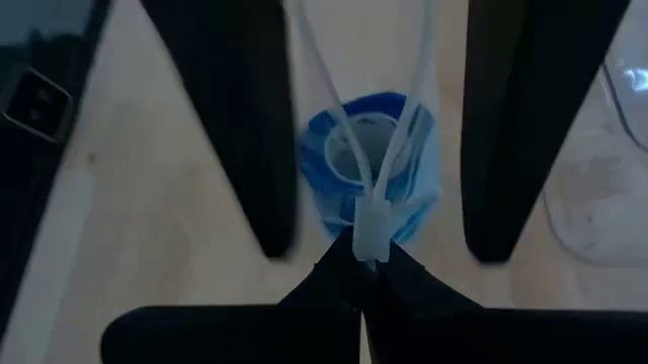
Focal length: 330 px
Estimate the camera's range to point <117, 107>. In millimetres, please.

272 millimetres

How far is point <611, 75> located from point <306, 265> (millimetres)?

279 millimetres

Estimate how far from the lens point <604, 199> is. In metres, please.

0.226 metres

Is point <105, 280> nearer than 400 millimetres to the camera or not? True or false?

True

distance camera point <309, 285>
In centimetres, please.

6.6 centimetres

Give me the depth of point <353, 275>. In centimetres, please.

7.1 centimetres

